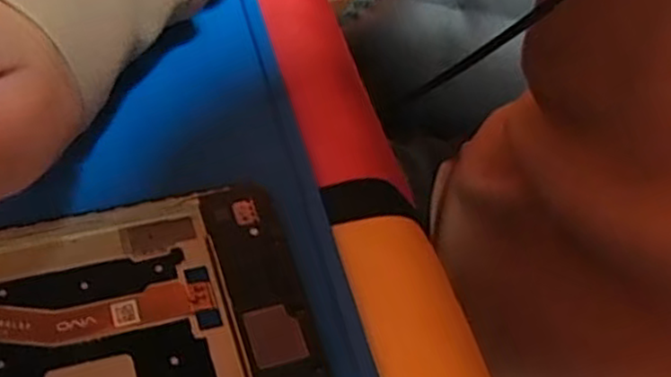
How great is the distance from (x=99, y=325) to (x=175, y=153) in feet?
0.220

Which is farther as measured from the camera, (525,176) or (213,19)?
(525,176)

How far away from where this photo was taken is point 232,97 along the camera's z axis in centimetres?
24.7

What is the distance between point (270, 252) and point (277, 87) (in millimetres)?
72

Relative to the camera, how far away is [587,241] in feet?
1.267

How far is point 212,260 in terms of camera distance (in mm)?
202

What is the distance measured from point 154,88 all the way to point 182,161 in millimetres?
33

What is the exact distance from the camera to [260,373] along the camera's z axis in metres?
0.185

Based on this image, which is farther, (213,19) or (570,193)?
(570,193)

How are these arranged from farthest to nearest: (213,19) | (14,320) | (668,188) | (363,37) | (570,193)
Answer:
(363,37) > (570,193) > (668,188) > (213,19) > (14,320)

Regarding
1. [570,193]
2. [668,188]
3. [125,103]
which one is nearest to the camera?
[125,103]

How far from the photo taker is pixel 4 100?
5.53 inches

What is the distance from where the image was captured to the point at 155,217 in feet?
0.686

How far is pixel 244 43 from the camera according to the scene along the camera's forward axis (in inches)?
10.31

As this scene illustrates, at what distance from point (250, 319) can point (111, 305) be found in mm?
39

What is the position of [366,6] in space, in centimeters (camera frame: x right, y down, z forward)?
(2.1, -15.6, 64.6)

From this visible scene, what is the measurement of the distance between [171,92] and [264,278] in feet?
0.268

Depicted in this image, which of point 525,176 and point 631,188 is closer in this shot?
point 631,188

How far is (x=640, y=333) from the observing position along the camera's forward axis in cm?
32.3

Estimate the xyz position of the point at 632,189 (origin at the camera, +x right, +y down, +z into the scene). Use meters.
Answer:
(0.130, 0.002, 0.350)

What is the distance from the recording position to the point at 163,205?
0.211 meters

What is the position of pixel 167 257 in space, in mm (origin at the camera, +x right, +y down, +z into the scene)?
(-50, 20, 202)

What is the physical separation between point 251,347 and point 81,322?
48mm
